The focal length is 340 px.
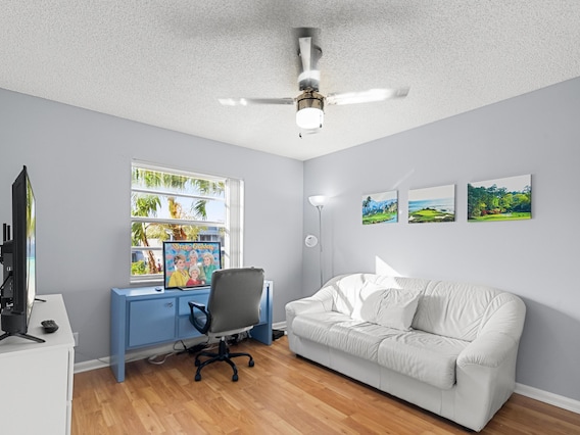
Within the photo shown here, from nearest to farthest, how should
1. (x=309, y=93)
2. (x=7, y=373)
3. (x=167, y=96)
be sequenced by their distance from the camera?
(x=7, y=373), (x=309, y=93), (x=167, y=96)

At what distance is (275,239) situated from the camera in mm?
4772

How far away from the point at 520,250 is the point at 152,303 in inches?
130

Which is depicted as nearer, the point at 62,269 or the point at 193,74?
the point at 193,74

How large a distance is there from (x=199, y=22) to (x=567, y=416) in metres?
3.65

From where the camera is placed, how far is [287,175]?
16.4 ft

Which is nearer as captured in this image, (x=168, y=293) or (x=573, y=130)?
(x=573, y=130)

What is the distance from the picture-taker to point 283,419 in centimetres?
243

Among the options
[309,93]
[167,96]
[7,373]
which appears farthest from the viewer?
[167,96]

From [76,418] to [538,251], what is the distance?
12.3ft

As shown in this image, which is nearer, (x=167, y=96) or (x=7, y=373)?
(x=7, y=373)

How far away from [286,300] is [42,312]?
3.18m

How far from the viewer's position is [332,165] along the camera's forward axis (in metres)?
4.74

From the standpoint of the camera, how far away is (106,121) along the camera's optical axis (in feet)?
11.2

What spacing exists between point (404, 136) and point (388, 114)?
608mm

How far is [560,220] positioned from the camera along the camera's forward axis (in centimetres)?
270

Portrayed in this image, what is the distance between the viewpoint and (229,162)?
4356 millimetres

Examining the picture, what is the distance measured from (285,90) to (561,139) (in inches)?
88.0

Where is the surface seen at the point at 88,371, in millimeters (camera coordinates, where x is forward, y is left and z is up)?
(3174, 1893, -1442)

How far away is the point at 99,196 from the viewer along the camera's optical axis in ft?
10.9

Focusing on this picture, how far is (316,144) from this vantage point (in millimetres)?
4335

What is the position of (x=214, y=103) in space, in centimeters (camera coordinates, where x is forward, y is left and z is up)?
(311, 69, 104)

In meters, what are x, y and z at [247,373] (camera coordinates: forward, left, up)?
(3.22, 0.40, -1.47)
